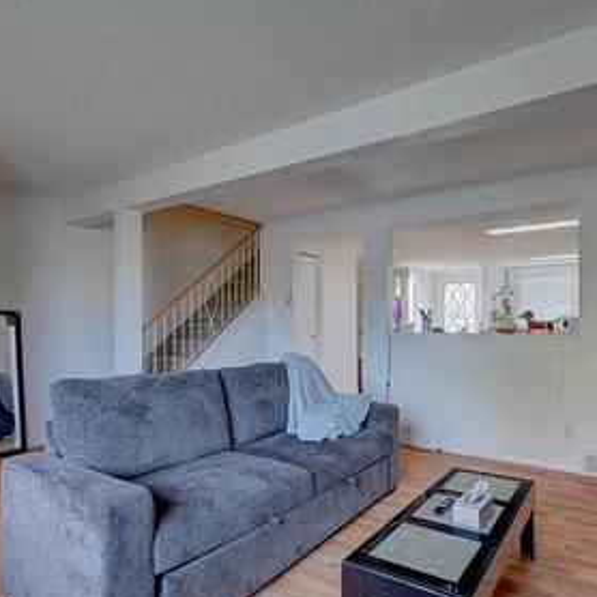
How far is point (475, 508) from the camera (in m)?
1.641
